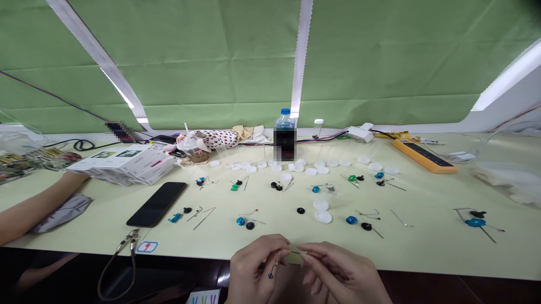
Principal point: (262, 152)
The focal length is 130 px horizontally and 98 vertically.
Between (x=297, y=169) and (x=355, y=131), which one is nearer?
(x=297, y=169)

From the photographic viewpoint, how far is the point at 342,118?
0.586m

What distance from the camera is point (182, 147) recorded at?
1.587 ft

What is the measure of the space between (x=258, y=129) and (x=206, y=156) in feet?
0.954

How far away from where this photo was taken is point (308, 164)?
0.488m

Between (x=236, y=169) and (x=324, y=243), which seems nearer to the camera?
(x=324, y=243)

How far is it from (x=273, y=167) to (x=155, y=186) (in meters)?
0.406

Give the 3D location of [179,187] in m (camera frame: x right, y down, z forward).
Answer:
(-0.264, 0.148, 0.427)

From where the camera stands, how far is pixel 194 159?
20.79 inches

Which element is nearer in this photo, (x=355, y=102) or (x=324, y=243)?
(x=324, y=243)

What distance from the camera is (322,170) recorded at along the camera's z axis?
460mm

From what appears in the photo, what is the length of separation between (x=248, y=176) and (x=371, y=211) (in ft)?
1.168

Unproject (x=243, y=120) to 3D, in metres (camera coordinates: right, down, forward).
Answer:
(-0.091, -0.199, 0.633)

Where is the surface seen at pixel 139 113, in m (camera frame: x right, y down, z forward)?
(-0.671, -0.279, 0.730)

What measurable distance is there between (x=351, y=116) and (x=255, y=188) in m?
0.566

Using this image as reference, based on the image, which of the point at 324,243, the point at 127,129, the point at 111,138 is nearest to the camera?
the point at 324,243

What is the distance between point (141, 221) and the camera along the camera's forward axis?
0.344 meters

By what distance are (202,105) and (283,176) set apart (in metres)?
0.550

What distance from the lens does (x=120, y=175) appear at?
439 mm

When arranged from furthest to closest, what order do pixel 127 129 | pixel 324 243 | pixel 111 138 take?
pixel 127 129
pixel 111 138
pixel 324 243

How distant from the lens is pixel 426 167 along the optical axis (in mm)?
451

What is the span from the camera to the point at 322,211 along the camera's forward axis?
0.333m

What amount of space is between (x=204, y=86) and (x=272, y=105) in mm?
296
